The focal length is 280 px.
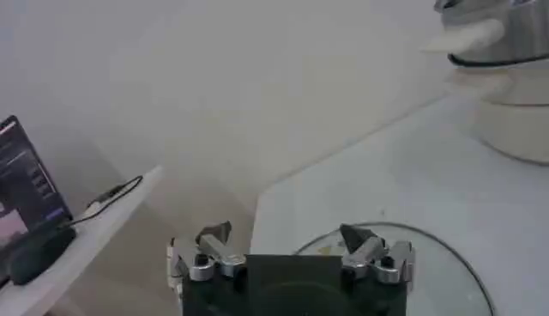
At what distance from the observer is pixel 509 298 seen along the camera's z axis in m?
0.259

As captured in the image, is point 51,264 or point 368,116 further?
point 368,116

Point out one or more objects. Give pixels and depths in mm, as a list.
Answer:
- steamer (506, 35): 290 mm
- mouse (34, 253): 402 mm
- laptop (21, 193): 613 mm

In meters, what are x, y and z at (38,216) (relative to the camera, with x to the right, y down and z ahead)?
(-0.512, 0.128, 0.613)

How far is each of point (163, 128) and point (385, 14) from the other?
0.562 meters

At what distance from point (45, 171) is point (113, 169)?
6.44 inches

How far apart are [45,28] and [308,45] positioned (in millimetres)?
579

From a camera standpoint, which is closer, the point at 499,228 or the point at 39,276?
the point at 499,228

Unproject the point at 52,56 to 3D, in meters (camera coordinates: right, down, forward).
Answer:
(-0.503, -0.233, 0.643)

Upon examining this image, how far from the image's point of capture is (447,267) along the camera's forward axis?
308mm

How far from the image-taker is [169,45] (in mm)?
620

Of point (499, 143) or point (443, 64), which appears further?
point (443, 64)

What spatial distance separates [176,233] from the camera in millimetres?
841

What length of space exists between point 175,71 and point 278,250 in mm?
451

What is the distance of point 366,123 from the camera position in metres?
0.669

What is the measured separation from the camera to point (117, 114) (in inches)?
27.26

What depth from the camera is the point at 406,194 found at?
1.460 feet

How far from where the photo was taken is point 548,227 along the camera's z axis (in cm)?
29.1
